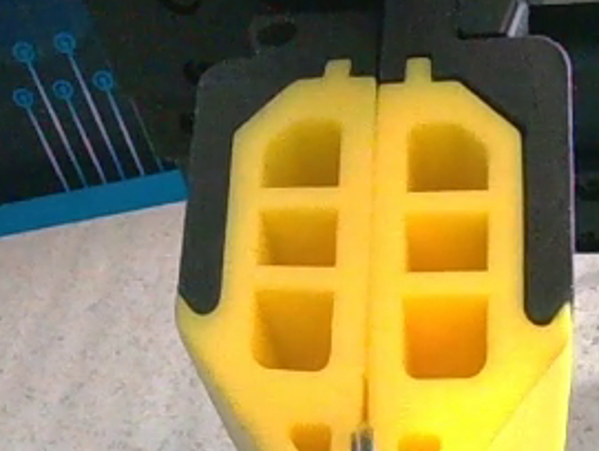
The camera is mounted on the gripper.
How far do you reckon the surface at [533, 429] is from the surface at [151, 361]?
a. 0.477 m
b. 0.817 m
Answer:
a.
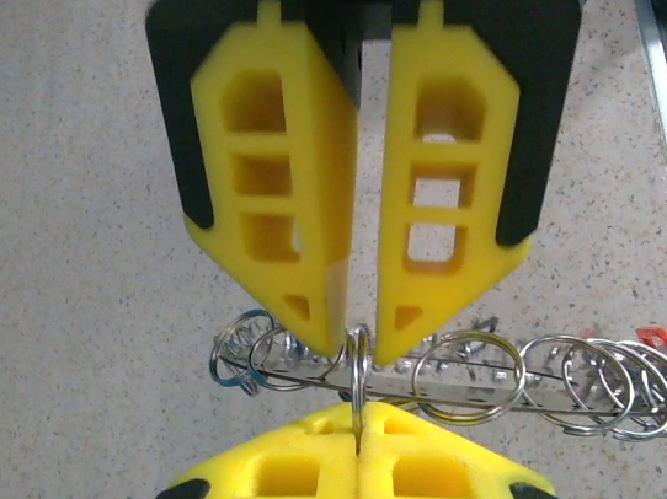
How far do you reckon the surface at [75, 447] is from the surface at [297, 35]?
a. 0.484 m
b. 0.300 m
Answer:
a.
